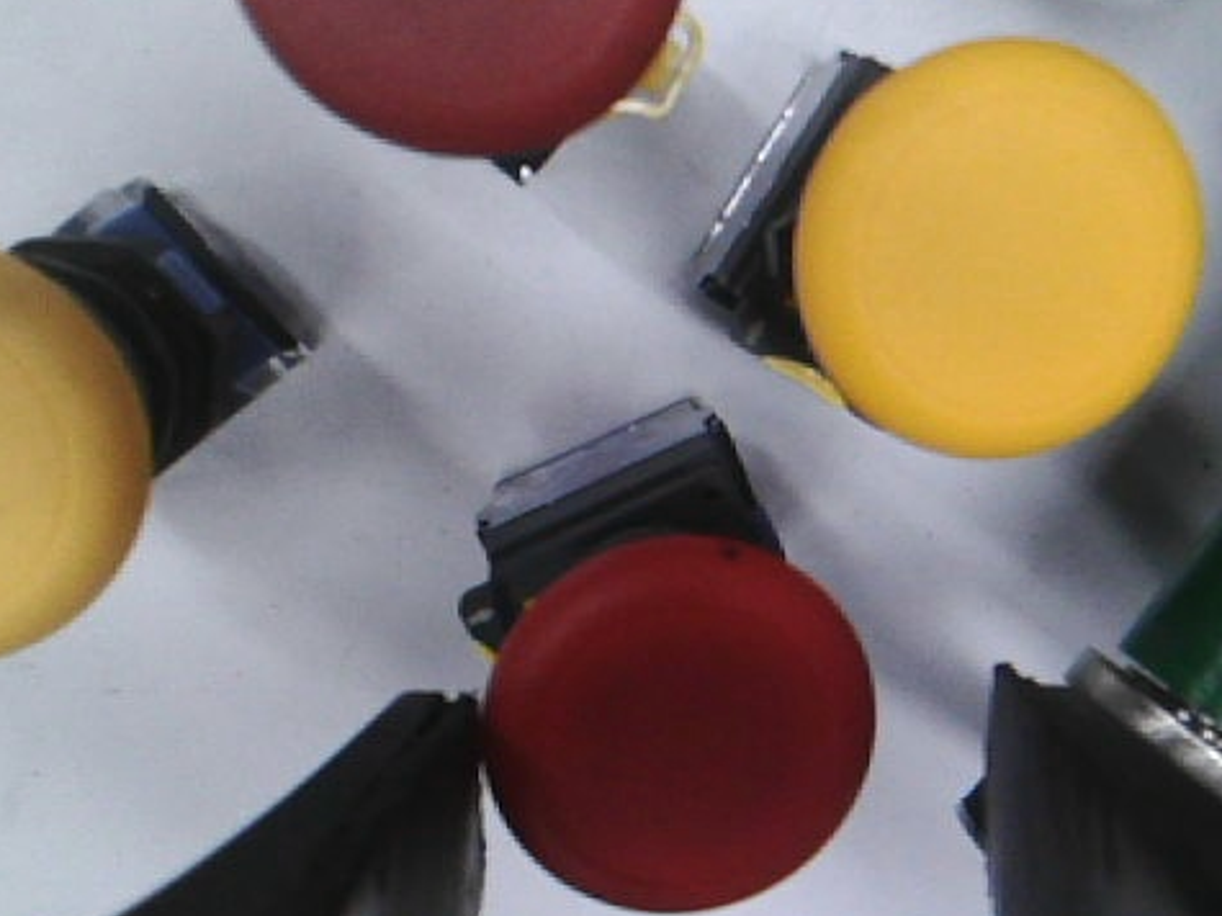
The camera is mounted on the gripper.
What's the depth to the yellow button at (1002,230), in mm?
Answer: 114 mm
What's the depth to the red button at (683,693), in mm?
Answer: 119 mm
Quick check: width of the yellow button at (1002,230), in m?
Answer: 0.037 m
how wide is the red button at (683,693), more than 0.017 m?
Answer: Yes
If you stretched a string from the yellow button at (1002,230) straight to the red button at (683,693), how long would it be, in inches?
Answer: 2.0 in
